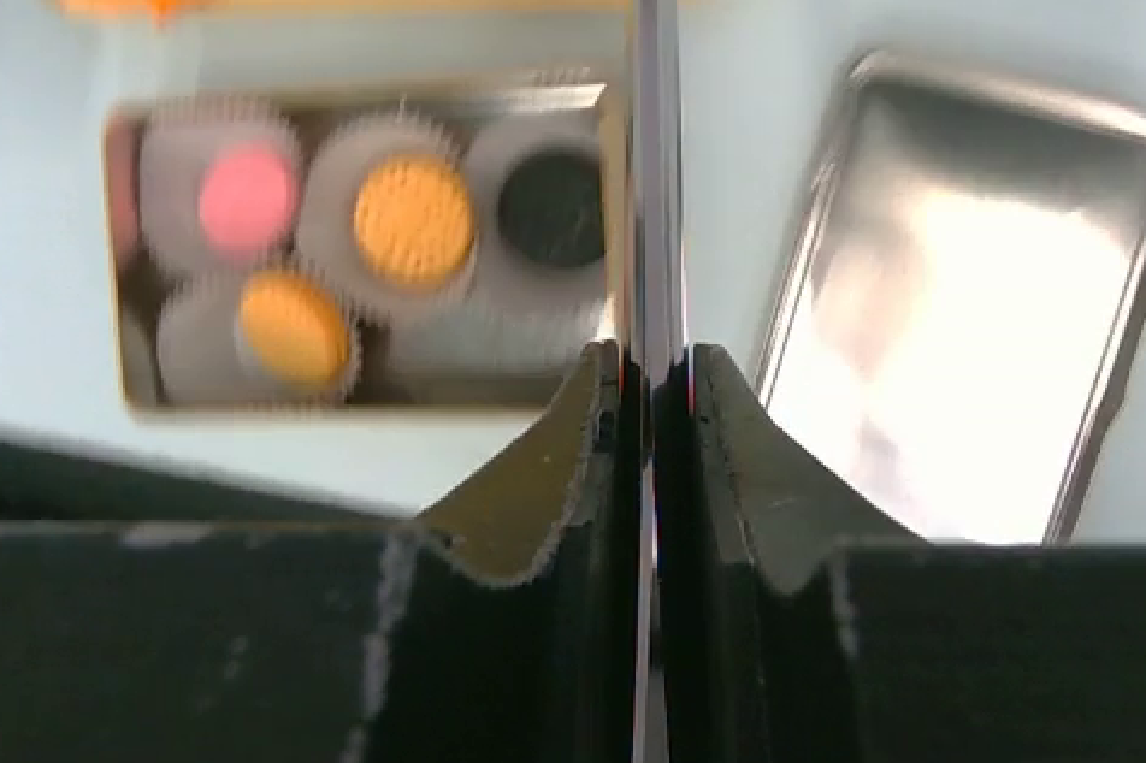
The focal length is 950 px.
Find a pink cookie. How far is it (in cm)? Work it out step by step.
Pixel: (249, 200)
Endpoints: (247, 145), (247, 256)
Size in the image = 256 - 145 = 111 px
True size ≈ 4.2 cm
Depth = focal length · true size / size in the image = 950 · 4.2 / 111 = 35.9 cm
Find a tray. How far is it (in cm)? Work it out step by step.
Pixel: (976, 261)
Endpoints: (792, 254), (1130, 351)
Size in the image = √((1130 - 792)² + (351 - 254)²) = 352 px
True size ≈ 12.2 cm
Depth = focal length · true size / size in the image = 950 · 12.2 / 352 = 32.9 cm
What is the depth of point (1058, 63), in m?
0.325
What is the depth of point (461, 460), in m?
0.372
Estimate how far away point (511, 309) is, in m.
0.346
